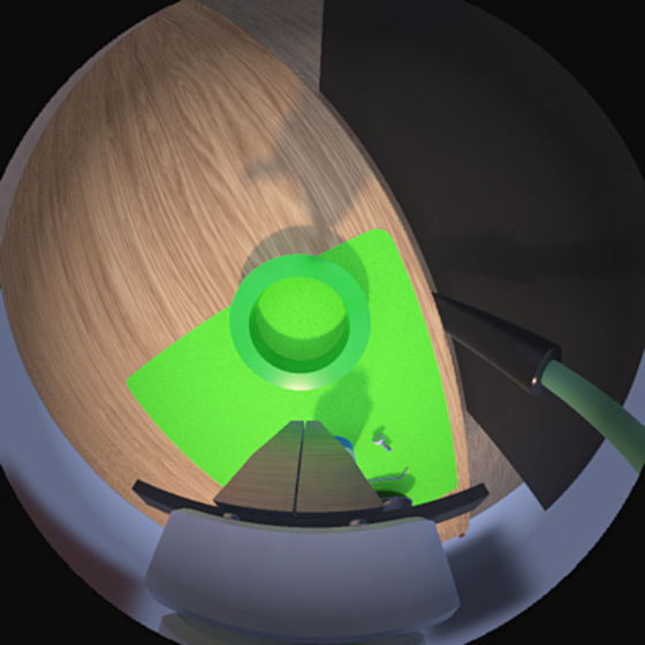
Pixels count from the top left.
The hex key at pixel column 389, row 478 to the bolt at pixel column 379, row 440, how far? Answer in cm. roughly 12 centimetres
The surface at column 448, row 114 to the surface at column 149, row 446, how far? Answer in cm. roughly 85 centimetres
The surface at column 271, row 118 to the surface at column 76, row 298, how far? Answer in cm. roughly 33 centimetres
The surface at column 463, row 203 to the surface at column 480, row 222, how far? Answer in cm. roughly 7 centimetres
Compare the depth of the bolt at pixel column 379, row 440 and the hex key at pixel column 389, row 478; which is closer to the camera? It looks like the bolt is nearer.
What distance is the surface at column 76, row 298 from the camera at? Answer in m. It's about 0.16 metres away.
